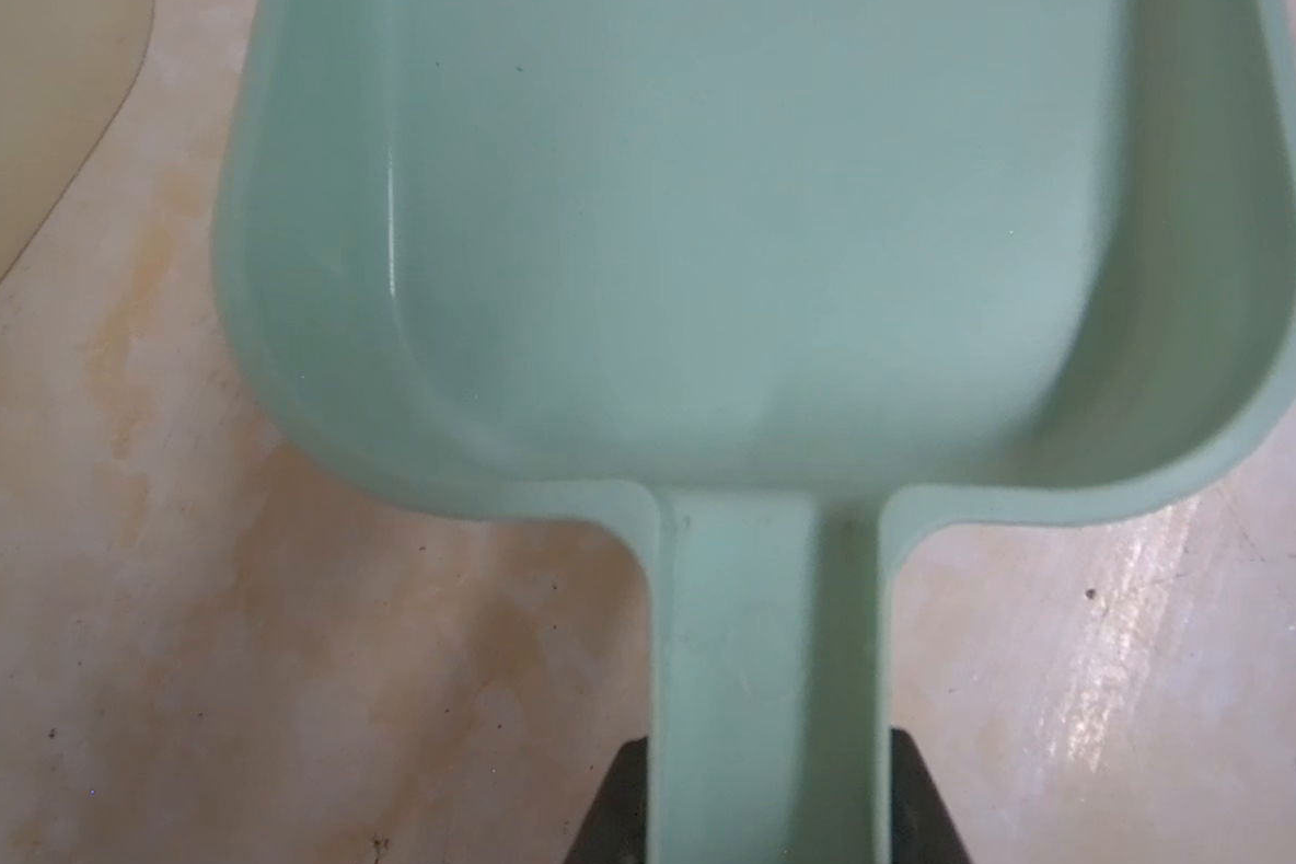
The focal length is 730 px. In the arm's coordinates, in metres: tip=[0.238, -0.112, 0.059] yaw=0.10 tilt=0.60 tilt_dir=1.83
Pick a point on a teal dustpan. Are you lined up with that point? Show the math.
Teal dustpan: pixel (775, 216)
Where the gripper would land if it went straight down: (744, 793)
Gap right in the image ≈ 0.004 m
Gap up in the image ≈ 0.078 m
Image right, in the arm's axes = (cos(yaw), sin(yaw)) = (cos(0.10), sin(0.10)) = (0.995, 0.100)
Image up, in the arm's axes = (-sin(yaw), cos(yaw)) = (-0.100, 0.995)
Move = gap right × image right + gap up × image up = 0.004 × (0.995, 0.100) + 0.078 × (-0.100, 0.995) = (-0.004, 0.078) m
Goal = tip + move = (0.238, -0.112) + (-0.004, 0.078) = (0.234, -0.034) m
Distance to move = √((-0.004)² + 0.078²) = 0.078 m
Lined up (within 0.02 m)? 0.078 ≥ 0.02, so no
